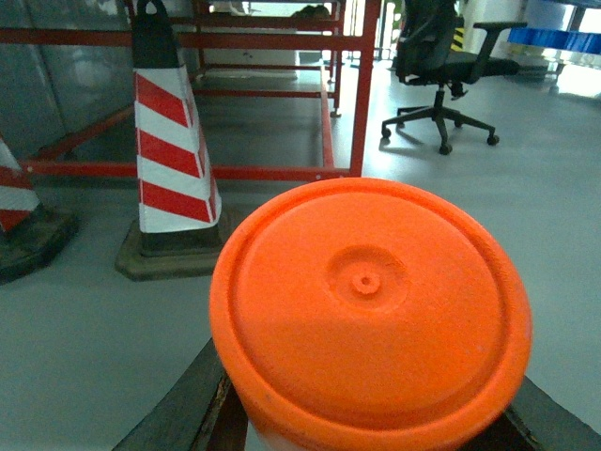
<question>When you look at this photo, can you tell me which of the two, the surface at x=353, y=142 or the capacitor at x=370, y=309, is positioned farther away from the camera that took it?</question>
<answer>The surface at x=353, y=142</answer>
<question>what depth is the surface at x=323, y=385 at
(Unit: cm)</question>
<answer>6.0 centimeters</answer>
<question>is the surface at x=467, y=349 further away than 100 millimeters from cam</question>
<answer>No</answer>
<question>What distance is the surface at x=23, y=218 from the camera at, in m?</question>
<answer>1.095 meters</answer>
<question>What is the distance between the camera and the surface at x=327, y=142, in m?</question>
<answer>1.613 meters</answer>
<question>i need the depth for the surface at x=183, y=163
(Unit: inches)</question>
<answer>38.3 inches</answer>
